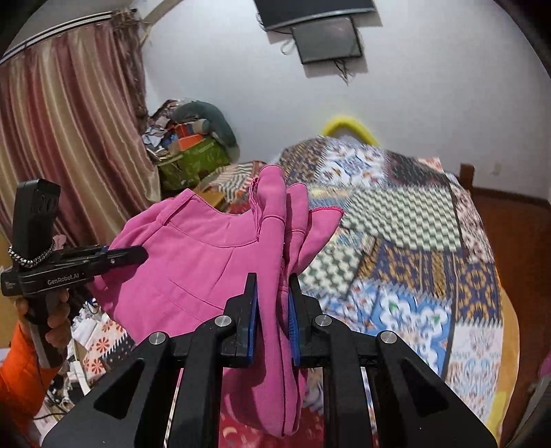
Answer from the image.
- point (116, 120) range from camera: 129.3 cm
- lens-to-point (218, 50) distance: 118.8 cm
- point (218, 50) / point (175, 71) distance: 52.0 cm
- range to point (175, 71): 141.9 cm
- range to point (123, 350): 30.0 cm
- line length point (123, 350) to point (116, 120): 183.7 cm
- distance between point (185, 218) and point (380, 303): 28.5 cm
